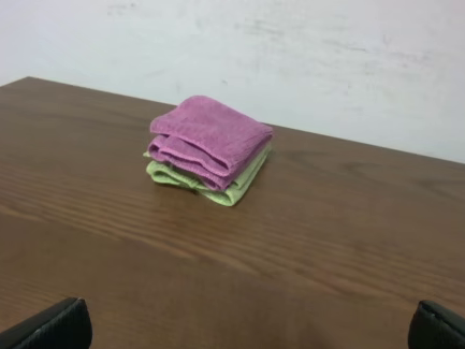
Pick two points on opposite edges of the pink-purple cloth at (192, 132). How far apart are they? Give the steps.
Actual size ≈ 11.6 cm
Endpoints: (161, 116), (248, 162)
Apparent size = √((248 - 161)² + (162 - 116)²) = 98 px
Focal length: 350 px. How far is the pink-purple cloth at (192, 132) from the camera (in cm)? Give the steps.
Depth = focal length · actual size / apparent size = 350 · 11.6 / 98 = 41.4 cm
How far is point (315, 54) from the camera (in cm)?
57.7
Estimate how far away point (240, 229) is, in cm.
37.4
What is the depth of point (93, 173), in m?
0.427
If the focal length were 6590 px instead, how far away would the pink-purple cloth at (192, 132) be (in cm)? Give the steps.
Depth = focal length · actual size / apparent size = 6590 · 11.6 / 98 = 780.0 cm
